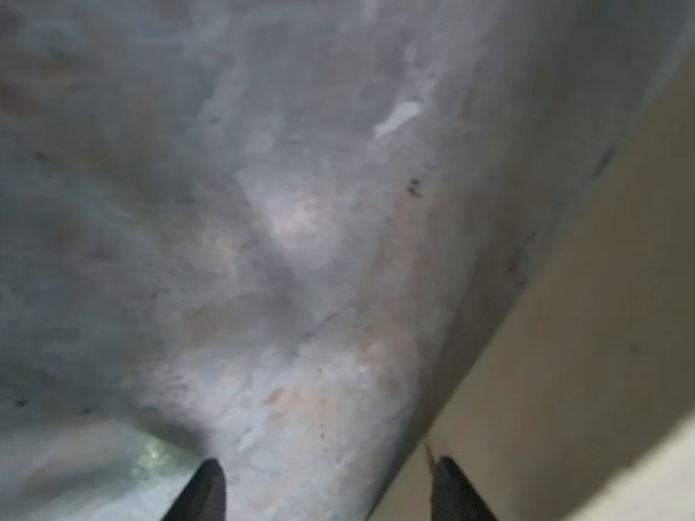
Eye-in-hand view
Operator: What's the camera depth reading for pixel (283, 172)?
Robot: 71 mm.
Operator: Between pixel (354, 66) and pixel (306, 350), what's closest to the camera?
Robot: Pixel (354, 66).
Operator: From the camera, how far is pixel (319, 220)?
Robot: 80 mm.
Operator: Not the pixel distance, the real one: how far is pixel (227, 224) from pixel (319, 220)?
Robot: 18 mm.
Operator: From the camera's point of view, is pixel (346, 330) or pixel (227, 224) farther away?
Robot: Pixel (346, 330).
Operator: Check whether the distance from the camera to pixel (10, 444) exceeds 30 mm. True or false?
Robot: True.
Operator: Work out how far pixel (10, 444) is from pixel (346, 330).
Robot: 67 mm.
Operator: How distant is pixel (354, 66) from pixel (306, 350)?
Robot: 59 mm.
